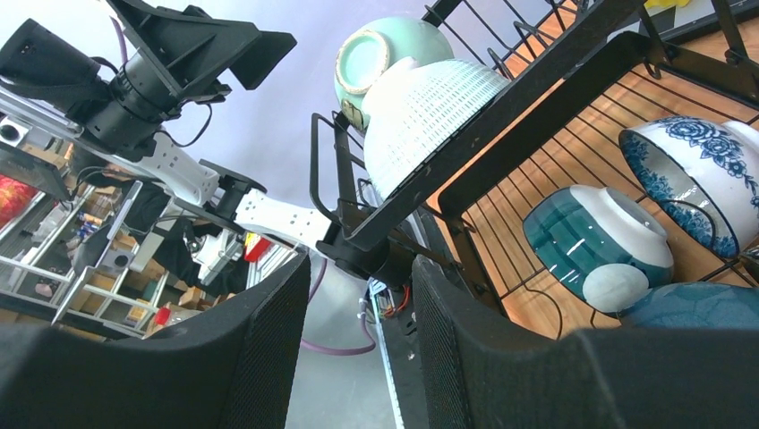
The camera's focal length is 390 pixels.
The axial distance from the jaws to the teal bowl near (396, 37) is 22.7 cm.
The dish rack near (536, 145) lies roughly 41.4 cm from the fingertips.
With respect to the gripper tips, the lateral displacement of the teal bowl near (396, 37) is 2.2 cm right.
